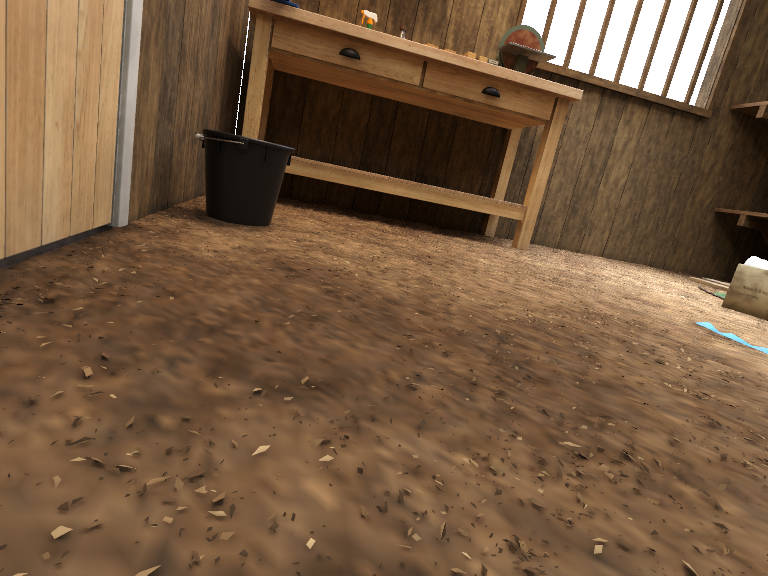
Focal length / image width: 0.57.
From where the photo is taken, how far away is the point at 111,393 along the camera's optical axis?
1.300ft

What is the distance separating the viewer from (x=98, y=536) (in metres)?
0.259

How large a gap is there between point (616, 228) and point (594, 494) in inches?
131.27

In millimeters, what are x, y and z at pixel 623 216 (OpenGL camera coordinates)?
(1758, 525, -3284)

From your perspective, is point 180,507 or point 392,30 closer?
point 180,507

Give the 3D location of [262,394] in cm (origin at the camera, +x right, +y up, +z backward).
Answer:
(-12.2, -10.7, -44.9)

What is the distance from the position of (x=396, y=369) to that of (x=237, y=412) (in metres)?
0.223

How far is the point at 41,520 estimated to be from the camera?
26.2 centimetres

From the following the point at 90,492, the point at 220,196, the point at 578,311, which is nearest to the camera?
the point at 90,492

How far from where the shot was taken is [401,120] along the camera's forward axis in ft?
9.244

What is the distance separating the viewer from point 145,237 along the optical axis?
100.5 centimetres

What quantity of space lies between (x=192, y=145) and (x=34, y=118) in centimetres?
104.1

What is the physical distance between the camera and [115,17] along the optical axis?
882 mm

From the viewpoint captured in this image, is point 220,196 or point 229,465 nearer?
point 229,465

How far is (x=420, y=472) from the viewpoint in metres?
0.380

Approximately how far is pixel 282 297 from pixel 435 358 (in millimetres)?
295

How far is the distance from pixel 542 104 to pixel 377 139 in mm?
989

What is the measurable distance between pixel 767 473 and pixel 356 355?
1.620 feet

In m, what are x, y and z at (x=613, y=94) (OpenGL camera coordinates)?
(1.551, 1.308, -3.024)

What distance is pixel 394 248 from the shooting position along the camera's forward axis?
1605 mm

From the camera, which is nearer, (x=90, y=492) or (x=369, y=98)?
(x=90, y=492)

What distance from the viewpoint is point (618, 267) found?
108.24 inches

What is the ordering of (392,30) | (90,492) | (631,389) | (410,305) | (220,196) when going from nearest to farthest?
(90,492)
(631,389)
(410,305)
(220,196)
(392,30)
